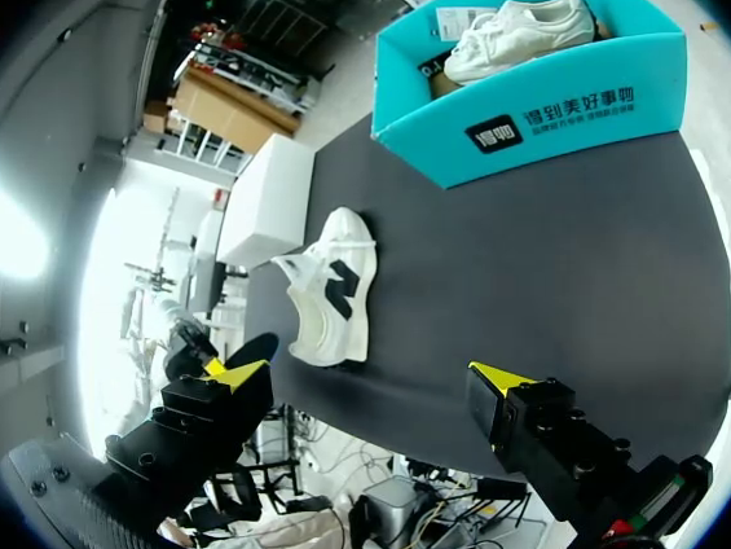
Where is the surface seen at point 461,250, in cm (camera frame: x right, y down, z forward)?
(13.1, -3.3, 36.0)

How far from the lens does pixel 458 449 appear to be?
0.974 ft

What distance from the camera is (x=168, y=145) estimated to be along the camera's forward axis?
362.5 cm

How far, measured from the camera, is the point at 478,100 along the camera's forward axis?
0.698ft

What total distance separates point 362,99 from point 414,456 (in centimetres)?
254.0

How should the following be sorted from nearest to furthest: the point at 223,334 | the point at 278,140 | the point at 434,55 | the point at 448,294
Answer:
the point at 448,294 → the point at 434,55 → the point at 278,140 → the point at 223,334

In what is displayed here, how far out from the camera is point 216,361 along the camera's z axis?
0.361 m

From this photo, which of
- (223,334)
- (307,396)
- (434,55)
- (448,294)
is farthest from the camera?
(223,334)

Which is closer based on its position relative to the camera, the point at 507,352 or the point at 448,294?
the point at 507,352

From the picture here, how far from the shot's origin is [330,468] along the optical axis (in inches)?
59.78

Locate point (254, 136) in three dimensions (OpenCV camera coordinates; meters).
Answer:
(-1.480, -1.813, 3.084)

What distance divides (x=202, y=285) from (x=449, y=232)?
77.80 inches

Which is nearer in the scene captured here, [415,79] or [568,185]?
[568,185]

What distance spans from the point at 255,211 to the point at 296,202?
0.396 feet

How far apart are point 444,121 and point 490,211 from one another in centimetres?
14.3

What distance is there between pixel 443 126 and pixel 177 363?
1.752 feet

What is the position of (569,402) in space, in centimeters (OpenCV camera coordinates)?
(6.0, 3.8, 5.8)

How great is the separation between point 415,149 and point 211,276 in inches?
66.02

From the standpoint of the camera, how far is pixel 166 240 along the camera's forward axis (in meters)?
3.437

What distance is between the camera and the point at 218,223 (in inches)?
66.54

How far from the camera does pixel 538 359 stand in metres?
0.255

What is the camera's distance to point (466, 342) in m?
0.330

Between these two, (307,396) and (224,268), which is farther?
(224,268)
